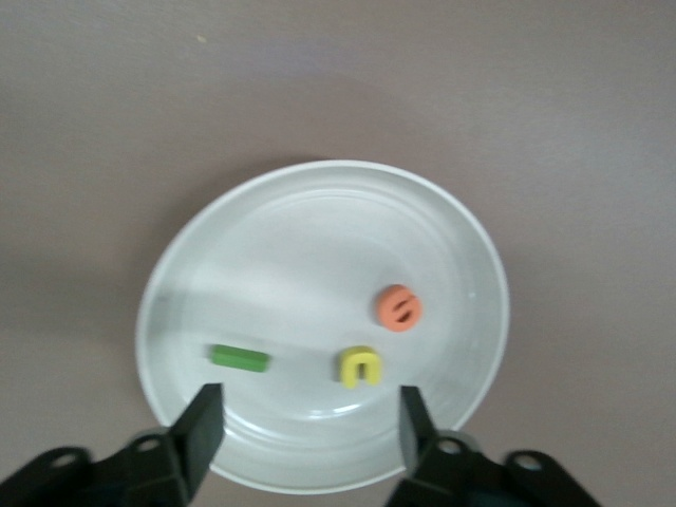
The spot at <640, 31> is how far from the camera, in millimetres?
224

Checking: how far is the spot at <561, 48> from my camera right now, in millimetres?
219

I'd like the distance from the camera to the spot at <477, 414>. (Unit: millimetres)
284

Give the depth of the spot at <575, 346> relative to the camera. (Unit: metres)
0.282

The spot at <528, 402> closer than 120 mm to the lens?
No.

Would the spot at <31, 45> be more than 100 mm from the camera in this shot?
Yes.

